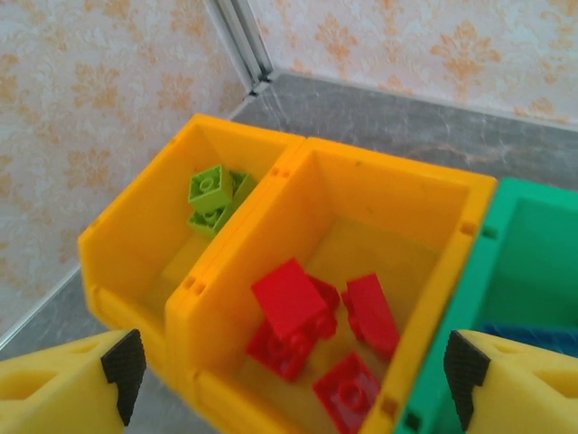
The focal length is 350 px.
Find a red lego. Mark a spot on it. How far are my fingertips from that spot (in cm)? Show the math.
Where the fingertips would meet: pixel (294, 347), depth: about 9.3 cm
Red lego: pixel (348, 391), depth: about 19.3 cm
Forward = object depth - fingertip depth = 19.3 - 9.3 = 10.0 cm
Right of the fingertips: about 3.0 cm
Down from the fingertips: about 6.2 cm
Total distance = sqrt(forward^2 + right^2 + down^2) = sqrt(10.0^2 + 3.0^2 + 6.2^2) = 12.1 cm
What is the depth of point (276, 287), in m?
0.204
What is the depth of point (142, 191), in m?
0.278
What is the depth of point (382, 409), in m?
0.136
